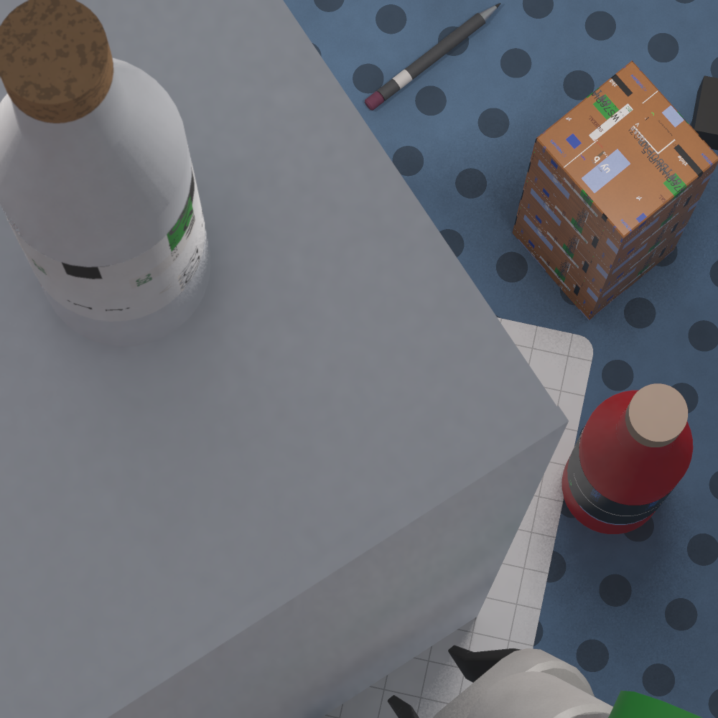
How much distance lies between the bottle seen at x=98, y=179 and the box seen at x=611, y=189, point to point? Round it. Taking depth into account, the bottle seen at x=98, y=179 and the box seen at x=611, y=189 are 66 centimetres apart.
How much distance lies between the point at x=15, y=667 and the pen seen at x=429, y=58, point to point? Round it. Taking depth into account, the point at x=15, y=667 and the pen seen at x=429, y=58 are 77 centimetres apart.
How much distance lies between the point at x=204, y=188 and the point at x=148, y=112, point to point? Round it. Taking depth into account, the point at x=204, y=188 and the point at x=148, y=112 are 17 centimetres apart.
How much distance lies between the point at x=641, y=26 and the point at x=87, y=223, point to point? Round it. Taking depth into account, the point at x=641, y=26 and the point at x=87, y=223 are 89 centimetres apart.
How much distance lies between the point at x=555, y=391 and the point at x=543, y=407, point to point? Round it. Taking depth into account, the point at x=555, y=391 and the point at x=543, y=407 are 65 centimetres apart.
